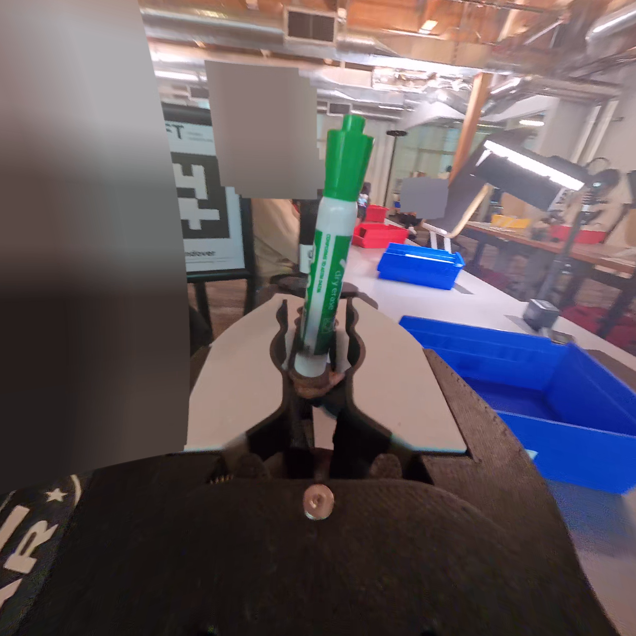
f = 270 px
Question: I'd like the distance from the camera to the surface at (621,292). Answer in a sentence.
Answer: It's roughly 130.6 cm from the lens.

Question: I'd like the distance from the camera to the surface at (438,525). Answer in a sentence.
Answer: It's roughly 4.7 cm from the lens.

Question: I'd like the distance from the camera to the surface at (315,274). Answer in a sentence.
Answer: It's roughly 11.6 cm from the lens.

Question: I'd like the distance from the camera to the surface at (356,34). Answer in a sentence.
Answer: It's roughly 353.6 cm from the lens.

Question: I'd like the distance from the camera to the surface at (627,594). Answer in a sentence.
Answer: It's roughly 24.2 cm from the lens.

